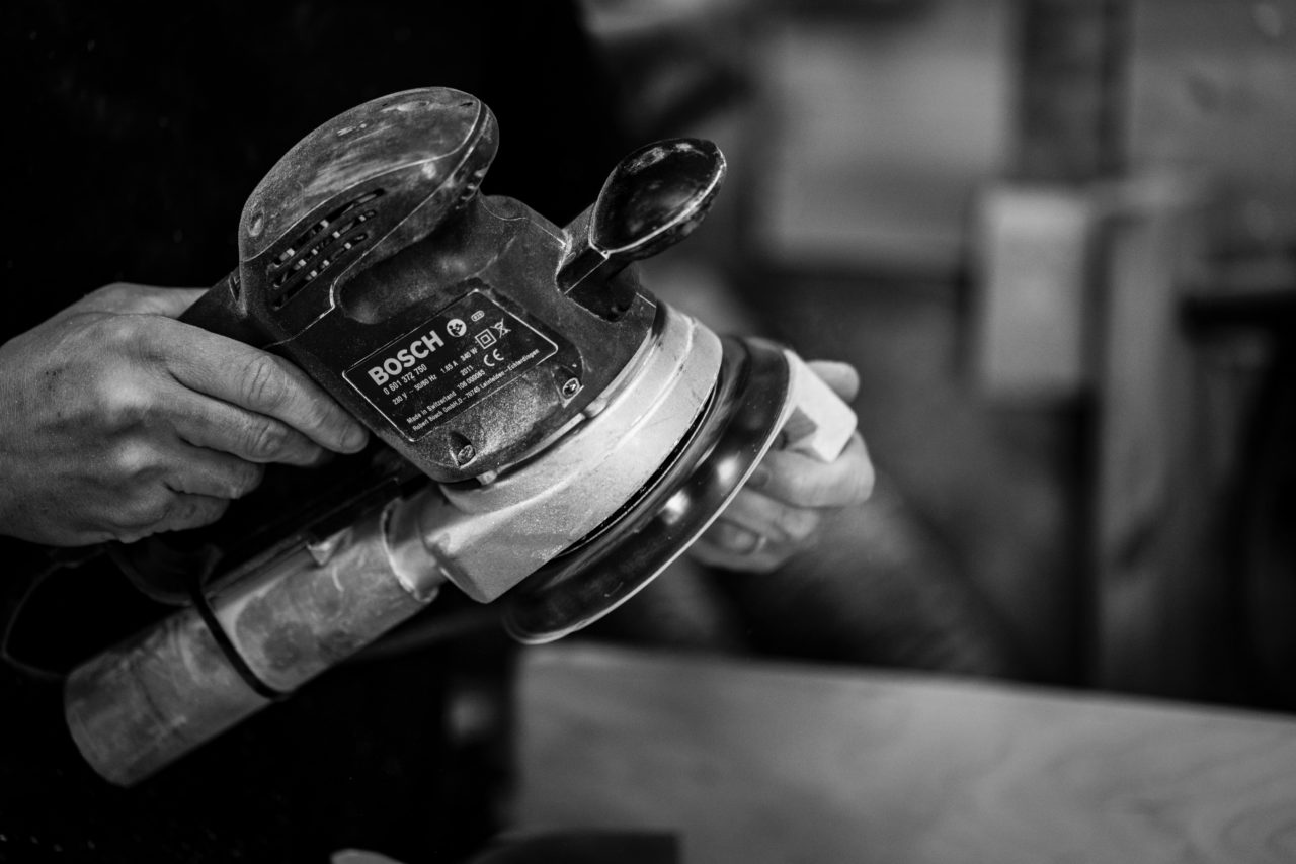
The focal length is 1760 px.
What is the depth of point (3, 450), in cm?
68.8
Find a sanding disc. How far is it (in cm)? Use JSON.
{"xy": [662, 503], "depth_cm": 68.4}
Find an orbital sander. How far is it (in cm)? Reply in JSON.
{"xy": [454, 412], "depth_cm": 66.9}
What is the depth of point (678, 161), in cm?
65.8
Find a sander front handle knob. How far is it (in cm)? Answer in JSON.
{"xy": [642, 208], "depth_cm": 65.1}
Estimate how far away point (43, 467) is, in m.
0.69
